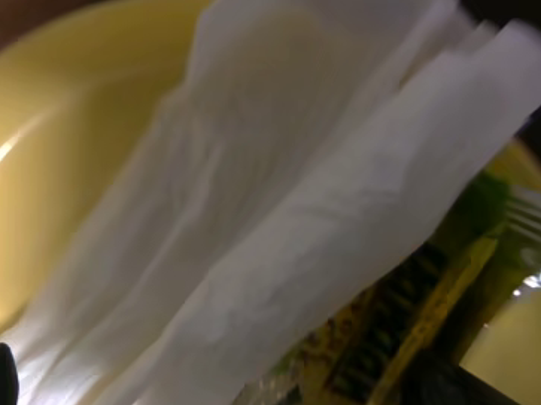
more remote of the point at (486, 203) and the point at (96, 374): the point at (96, 374)
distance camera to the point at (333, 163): 0.09 m
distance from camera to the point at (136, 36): 0.12 m
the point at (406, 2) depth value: 0.09 m
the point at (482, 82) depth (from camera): 0.08 m
